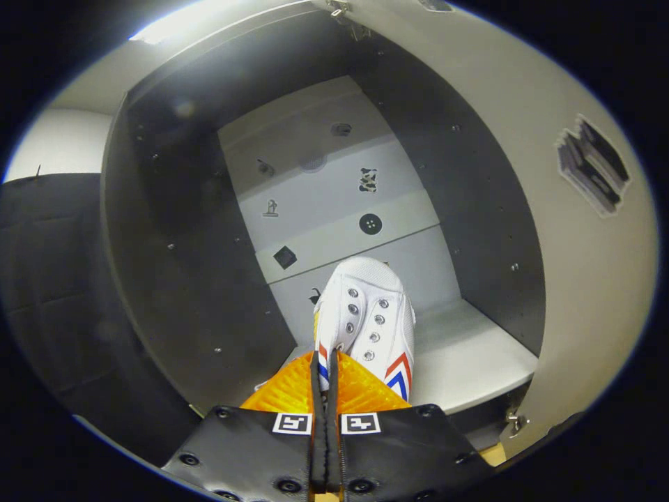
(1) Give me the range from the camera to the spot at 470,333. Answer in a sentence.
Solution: It's about 24.5 cm away.
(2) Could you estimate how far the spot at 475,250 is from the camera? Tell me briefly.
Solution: Depth: 25.6 cm.
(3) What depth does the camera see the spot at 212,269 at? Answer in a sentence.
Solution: The camera is 29.6 cm from the spot at 212,269.
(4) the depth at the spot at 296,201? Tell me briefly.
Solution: About 40.7 cm.
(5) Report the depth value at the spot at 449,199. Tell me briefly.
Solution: Roughly 28.0 cm from the viewpoint.
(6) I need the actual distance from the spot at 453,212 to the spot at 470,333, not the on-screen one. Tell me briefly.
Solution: approx 19.0 cm
